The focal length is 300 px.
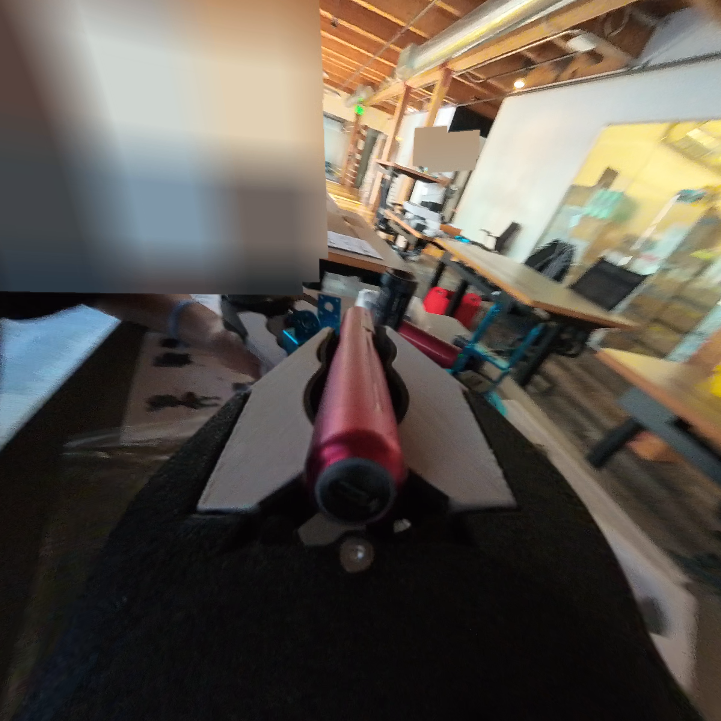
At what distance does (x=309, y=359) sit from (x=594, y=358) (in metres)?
4.490

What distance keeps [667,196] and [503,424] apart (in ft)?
17.461

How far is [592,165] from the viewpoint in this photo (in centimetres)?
440.4

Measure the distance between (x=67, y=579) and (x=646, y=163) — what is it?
5.808m

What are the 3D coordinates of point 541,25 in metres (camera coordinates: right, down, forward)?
(2.139, -3.964, 3.578)

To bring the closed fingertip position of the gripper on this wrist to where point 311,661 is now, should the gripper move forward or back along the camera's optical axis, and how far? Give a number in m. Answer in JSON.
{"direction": "back", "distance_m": 0.112}

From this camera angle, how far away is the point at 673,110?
349.9cm

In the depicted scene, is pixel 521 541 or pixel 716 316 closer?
pixel 521 541

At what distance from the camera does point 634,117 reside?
3878mm

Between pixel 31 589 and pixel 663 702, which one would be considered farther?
pixel 31 589

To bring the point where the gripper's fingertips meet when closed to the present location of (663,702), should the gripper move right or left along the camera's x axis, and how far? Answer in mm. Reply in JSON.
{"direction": "right", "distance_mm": 41}

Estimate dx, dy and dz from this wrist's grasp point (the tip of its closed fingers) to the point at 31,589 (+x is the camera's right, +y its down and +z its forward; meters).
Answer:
(-0.224, 0.171, 0.054)

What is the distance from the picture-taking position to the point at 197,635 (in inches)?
1.68

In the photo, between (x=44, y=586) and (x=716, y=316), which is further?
(x=716, y=316)

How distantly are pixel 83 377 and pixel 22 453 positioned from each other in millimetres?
110

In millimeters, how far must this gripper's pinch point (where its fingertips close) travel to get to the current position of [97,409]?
345

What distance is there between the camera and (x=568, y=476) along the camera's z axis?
0.458 metres

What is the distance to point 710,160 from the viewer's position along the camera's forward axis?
3.235 m

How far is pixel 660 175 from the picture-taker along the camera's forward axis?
3.634 meters

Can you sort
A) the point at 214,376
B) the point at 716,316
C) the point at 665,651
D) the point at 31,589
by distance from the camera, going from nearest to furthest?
1. the point at 31,589
2. the point at 665,651
3. the point at 214,376
4. the point at 716,316

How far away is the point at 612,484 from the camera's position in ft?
5.792

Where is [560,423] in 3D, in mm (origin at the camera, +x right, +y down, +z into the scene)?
(1410, 440, 2129)

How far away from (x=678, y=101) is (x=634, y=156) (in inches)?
22.04

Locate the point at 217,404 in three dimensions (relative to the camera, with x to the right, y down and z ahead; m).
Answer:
(-0.182, 0.057, 0.385)

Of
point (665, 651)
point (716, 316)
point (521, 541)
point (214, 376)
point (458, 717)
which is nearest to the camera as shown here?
point (458, 717)

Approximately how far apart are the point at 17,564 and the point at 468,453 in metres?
0.328

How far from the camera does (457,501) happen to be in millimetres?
64
